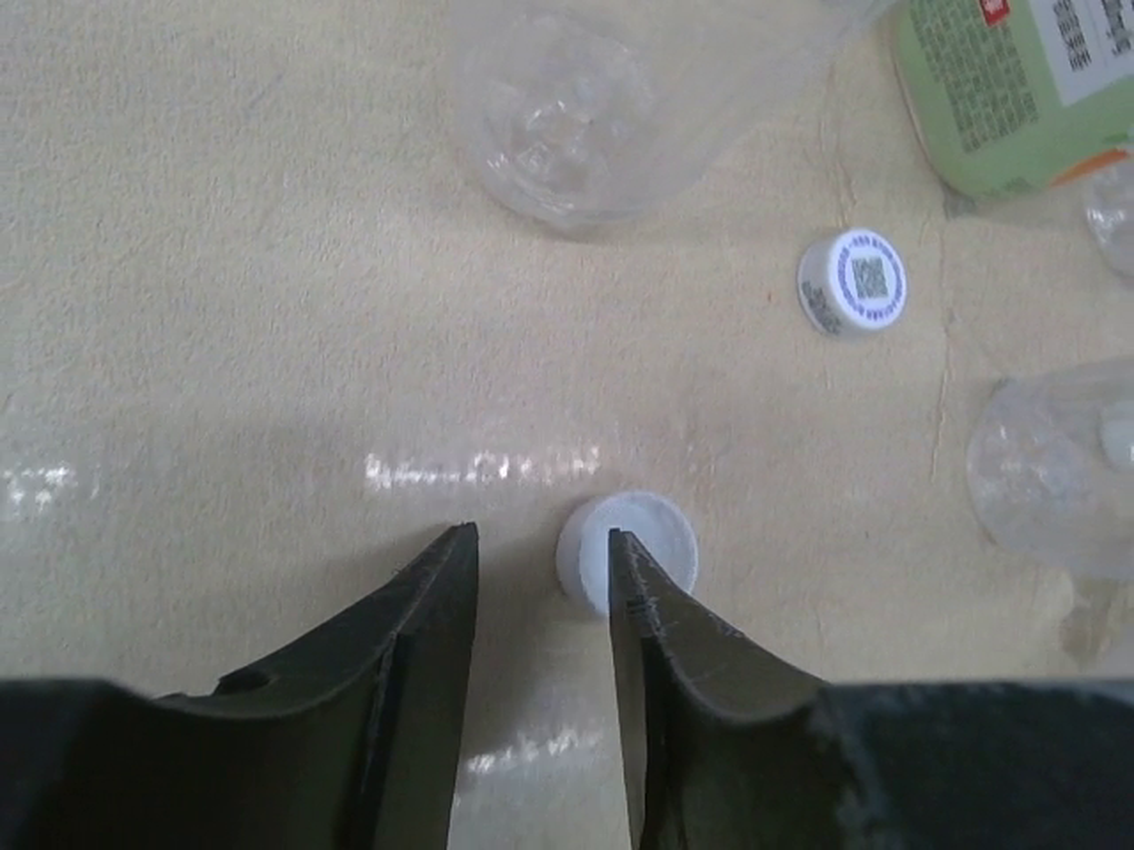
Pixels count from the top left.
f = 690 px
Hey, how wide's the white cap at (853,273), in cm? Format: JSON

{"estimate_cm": 3.1}

